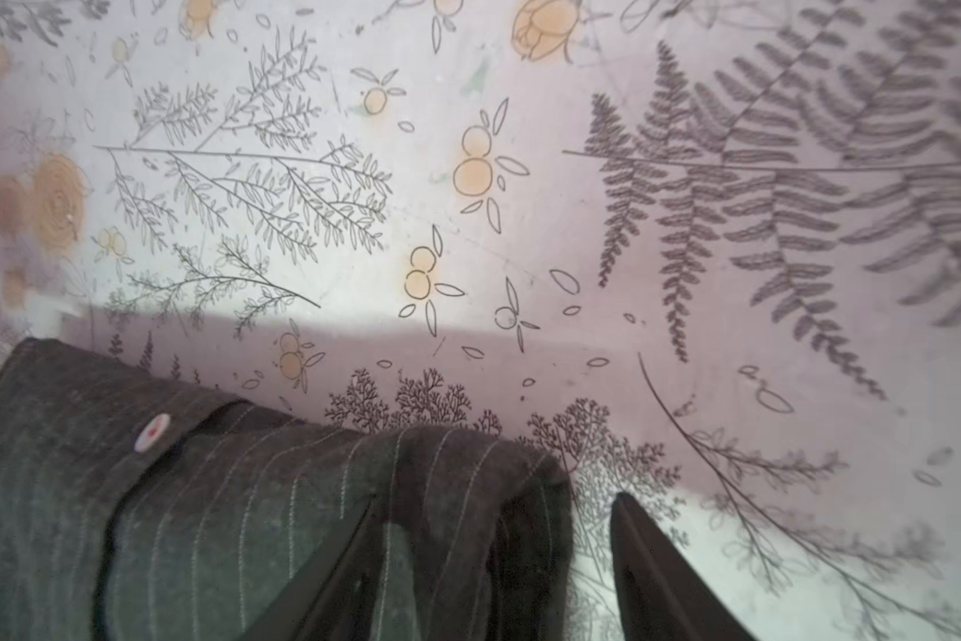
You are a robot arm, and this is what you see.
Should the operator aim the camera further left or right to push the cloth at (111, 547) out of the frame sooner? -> Right
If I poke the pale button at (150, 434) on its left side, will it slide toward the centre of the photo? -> Yes
